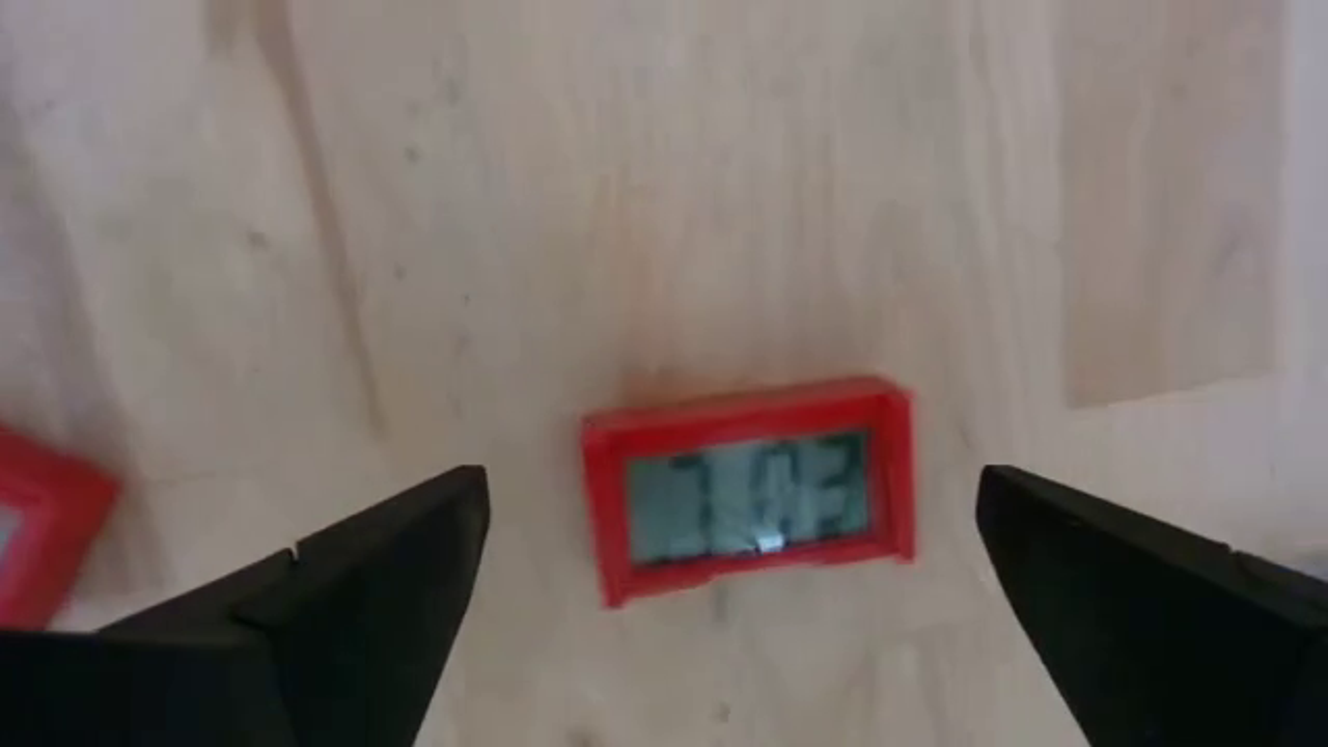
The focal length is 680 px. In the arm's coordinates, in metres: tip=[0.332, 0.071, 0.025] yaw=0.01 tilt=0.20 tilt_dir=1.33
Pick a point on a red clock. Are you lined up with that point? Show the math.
Red clock: pixel (750, 511)
Where the gripper would land: (730, 488)
Offset right in the image ≈ 0.004 m
Offset up in the image ≈ -0.004 m
Image right, in the arm's axes = (cos(yaw), sin(yaw)) = (cos(0.01), sin(0.01)) = (1.000, 0.010)
Image up, in the arm's axes = (-sin(yaw), cos(yaw)) = (-0.010, 1.000)
Move = offset right × image right + offset up × image up = 0.004 × (1.000, 0.010) + (-0.004) × (-0.010, 1.000) = (0.004, -0.004) m
New position = tip + move = (0.332, 0.071) + (0.004, -0.004) = (0.336, 0.067) m
Distance to move = √(0.004² + (-0.004)²) = 0.006 m
Lined up (within 0.02 m)? 0.006 < 0.02, so yes
